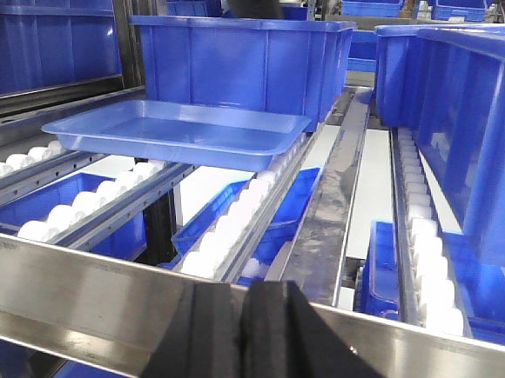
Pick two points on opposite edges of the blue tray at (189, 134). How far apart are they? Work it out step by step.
Real size ≈ 31.5 cm
Edge pixels: (58, 120), (292, 145)
Size in pixels = sqrt((292 - 58)^2 + (145 - 120)^2) = 235 px
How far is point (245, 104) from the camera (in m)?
0.769
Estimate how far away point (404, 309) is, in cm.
29.9
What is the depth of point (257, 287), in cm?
10.8
